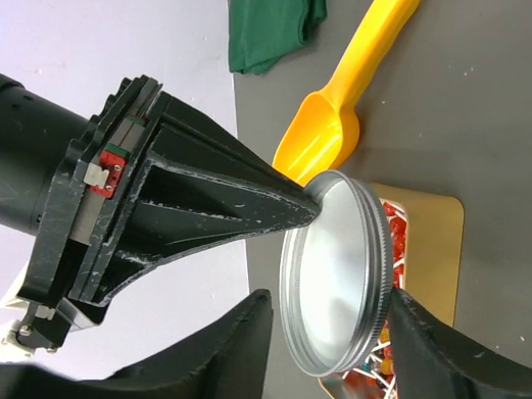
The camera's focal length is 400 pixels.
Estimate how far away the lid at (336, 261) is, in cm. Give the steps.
Actual span ≈ 8.0 cm
Endpoints: (336, 171), (336, 371)
Span in the image = 371 - 171 = 200 px
Depth = focal length * actual span / span in the image = 400 * 8.0 / 200 = 16.0 cm
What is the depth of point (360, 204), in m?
0.141
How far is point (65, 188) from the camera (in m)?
0.140
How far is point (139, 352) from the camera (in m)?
0.621
